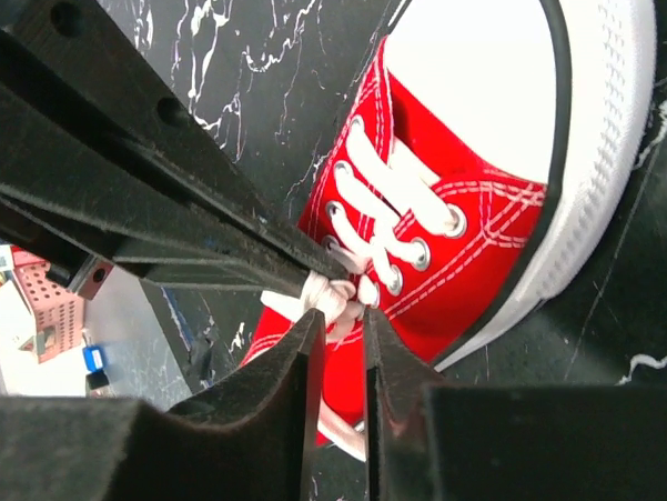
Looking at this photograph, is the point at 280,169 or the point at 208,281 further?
the point at 280,169

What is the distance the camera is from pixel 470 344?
15.9 cm

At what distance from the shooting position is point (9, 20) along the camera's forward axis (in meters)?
0.113

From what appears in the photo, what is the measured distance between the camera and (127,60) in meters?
0.134

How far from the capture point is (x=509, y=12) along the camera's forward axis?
107 millimetres

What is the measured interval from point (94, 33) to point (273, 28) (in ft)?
0.491

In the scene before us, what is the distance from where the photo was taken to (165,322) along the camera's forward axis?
50.4 cm

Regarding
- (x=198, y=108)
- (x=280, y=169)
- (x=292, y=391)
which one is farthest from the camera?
(x=198, y=108)

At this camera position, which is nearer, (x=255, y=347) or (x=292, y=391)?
(x=292, y=391)

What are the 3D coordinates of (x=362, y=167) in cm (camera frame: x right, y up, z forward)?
(1.0, 2.7, 15.6)

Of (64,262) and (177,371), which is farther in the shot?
(177,371)

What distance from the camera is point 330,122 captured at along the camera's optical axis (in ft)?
0.775

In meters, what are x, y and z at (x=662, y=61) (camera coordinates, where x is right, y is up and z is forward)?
(0.087, 0.050, 0.121)

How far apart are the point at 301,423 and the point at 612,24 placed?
107 millimetres

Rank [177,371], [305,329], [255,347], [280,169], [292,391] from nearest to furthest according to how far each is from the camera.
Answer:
[292,391]
[305,329]
[255,347]
[280,169]
[177,371]

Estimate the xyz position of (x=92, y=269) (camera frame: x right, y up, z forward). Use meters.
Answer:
(-0.090, -0.007, 0.185)

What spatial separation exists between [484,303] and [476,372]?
0.059 metres

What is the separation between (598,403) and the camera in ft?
0.103

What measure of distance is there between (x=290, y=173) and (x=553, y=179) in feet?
0.580

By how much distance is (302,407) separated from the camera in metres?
0.101

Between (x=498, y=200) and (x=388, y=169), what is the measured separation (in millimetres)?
40

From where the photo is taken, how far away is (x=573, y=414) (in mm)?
31

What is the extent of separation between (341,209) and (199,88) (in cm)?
21.9
